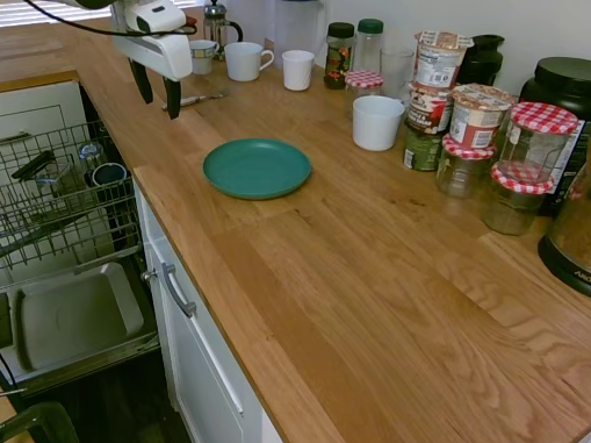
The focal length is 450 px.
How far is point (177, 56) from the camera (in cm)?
71.4
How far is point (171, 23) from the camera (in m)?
0.694
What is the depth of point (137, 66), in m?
0.831
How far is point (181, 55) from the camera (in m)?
0.719
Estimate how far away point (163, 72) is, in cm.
74.7
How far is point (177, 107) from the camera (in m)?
0.819
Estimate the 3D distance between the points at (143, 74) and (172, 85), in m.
0.101
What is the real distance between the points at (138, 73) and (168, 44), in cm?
16.2
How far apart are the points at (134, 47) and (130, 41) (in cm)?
1.2
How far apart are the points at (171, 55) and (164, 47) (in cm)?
1.7
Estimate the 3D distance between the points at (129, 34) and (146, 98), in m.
0.155
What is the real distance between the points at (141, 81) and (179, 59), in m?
0.162
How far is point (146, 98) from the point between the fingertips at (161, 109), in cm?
4.2
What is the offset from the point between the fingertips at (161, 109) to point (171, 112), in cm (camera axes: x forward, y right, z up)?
-4.7, 2.7, -1.1
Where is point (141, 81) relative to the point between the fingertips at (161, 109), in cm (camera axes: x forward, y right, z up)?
-1.3, -3.7, 5.1
